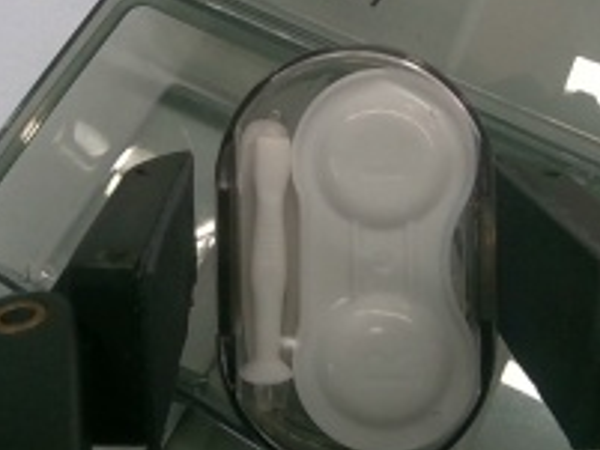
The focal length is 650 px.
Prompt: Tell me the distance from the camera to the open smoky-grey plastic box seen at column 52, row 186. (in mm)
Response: 151 millimetres

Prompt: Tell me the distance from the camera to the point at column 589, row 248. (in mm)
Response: 70 millimetres

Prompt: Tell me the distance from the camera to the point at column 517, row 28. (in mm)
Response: 164 millimetres

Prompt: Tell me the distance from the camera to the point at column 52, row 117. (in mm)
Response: 133 millimetres

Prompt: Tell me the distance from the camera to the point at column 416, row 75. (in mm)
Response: 83 millimetres

